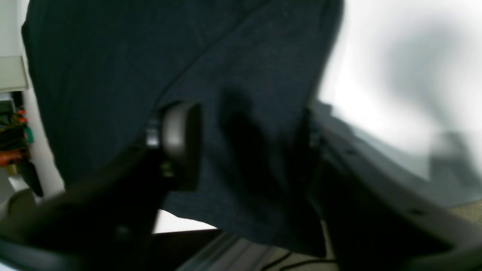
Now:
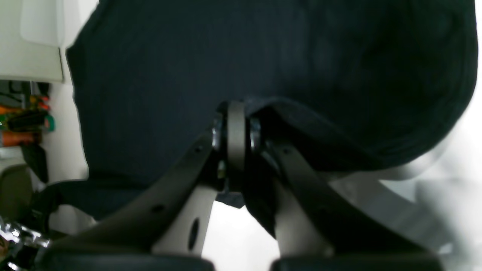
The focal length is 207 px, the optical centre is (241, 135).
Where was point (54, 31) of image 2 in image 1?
out of view
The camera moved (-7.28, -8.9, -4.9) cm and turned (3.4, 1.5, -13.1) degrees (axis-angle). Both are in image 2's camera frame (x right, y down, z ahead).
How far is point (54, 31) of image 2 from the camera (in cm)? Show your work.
Match in image 1: out of view, so can't triangulate
Depth ≈ 56.9 cm
